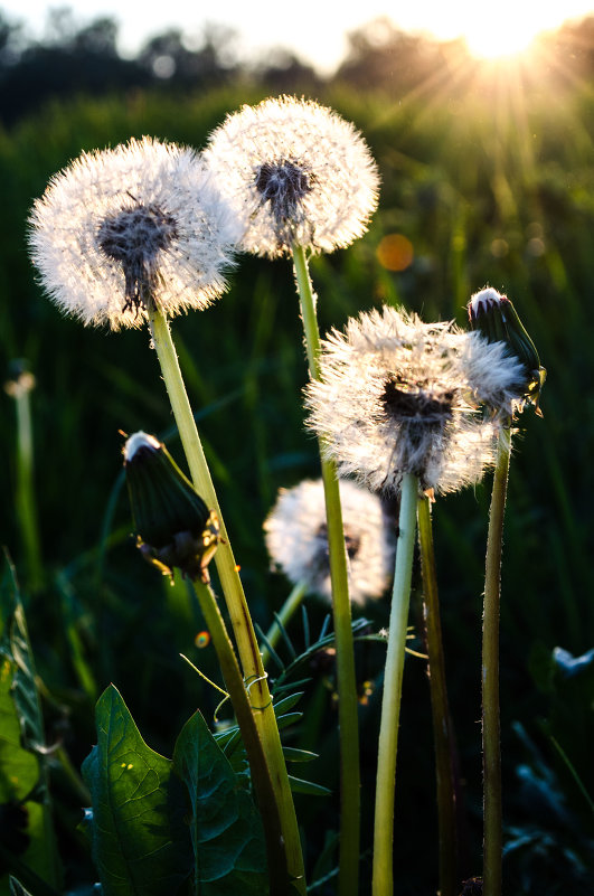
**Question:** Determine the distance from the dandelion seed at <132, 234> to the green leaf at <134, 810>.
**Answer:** 12.8 cm

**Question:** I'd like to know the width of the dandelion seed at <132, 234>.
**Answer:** 4.5 cm

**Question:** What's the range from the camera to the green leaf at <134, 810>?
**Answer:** 29.1 cm

